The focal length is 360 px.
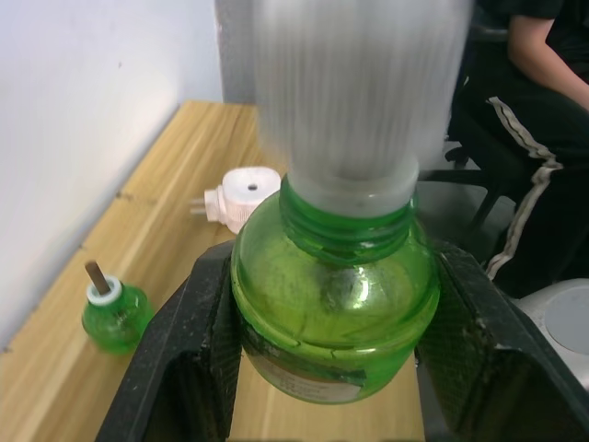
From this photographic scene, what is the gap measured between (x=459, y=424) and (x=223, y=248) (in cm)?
5.7

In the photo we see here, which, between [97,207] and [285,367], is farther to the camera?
[97,207]

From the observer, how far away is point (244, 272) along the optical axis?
0.231ft

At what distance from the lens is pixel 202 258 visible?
0.075 m

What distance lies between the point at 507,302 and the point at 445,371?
0.018 m

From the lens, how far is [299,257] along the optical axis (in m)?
0.065

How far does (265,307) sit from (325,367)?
0.050 feet

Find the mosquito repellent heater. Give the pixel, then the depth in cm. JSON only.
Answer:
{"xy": [244, 191], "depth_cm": 33.0}

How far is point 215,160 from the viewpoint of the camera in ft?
1.412

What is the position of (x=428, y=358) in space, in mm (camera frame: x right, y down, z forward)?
(31, 31, 78)

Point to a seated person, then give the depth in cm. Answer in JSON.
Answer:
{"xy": [543, 55], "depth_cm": 82.8}

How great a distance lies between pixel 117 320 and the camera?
24.0 centimetres

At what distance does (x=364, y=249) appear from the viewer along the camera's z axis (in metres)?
0.061

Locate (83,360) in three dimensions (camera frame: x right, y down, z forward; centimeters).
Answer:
(-14.2, 10.0, 25.1)

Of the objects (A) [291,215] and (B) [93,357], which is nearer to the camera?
(A) [291,215]

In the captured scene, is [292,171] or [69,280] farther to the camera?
[69,280]

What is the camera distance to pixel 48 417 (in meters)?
0.225

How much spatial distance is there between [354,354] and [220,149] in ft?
1.345

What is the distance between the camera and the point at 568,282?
329 mm

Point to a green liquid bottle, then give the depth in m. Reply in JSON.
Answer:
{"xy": [331, 304], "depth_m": 0.063}
